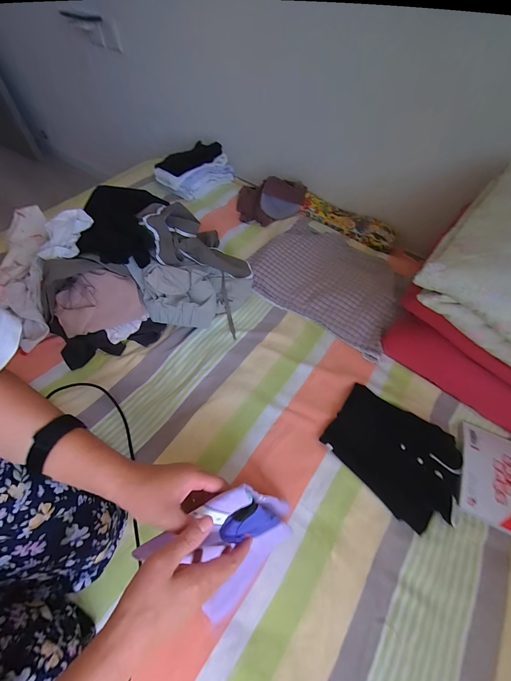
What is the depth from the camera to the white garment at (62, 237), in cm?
59.6
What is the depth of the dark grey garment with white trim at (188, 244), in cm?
71.8
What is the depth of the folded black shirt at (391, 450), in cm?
51.2
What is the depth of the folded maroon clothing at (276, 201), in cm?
90.6
